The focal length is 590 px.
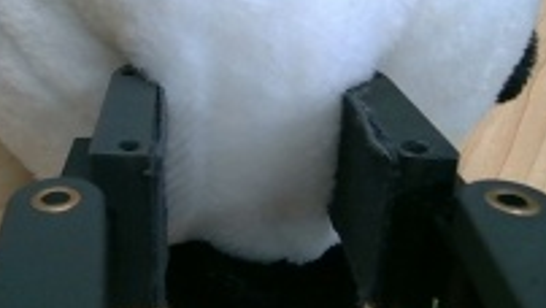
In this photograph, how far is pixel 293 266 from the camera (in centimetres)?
12.5

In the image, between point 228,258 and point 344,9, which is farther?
point 228,258

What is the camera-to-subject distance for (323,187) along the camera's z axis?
10.2 centimetres

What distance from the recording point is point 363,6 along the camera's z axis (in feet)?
0.335

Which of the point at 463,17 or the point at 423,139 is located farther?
the point at 463,17

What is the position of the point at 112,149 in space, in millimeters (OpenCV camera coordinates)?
(-20, 0, 72)

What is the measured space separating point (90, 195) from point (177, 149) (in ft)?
0.088

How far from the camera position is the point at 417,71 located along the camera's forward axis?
0.105 m

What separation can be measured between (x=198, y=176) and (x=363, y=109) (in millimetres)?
30

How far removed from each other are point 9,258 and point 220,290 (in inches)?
2.64

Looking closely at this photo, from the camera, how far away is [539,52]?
306 millimetres

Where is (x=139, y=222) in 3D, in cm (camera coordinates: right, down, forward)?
(-1.8, 0.9, 7.6)

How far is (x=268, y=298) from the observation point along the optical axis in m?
0.122

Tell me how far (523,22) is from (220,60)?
0.222 feet

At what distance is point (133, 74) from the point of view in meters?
0.091

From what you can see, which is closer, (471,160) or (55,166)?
(55,166)

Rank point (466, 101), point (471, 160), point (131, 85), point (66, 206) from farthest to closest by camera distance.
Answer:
point (471, 160), point (466, 101), point (131, 85), point (66, 206)

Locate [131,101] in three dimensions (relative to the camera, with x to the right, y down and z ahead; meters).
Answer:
(-0.021, -0.008, 0.083)

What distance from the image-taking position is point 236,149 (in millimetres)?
95

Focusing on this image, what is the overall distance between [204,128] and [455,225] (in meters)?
0.040

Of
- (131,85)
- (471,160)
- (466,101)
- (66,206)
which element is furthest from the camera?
(471,160)

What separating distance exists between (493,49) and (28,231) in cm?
9.2

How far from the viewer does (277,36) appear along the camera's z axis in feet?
0.326
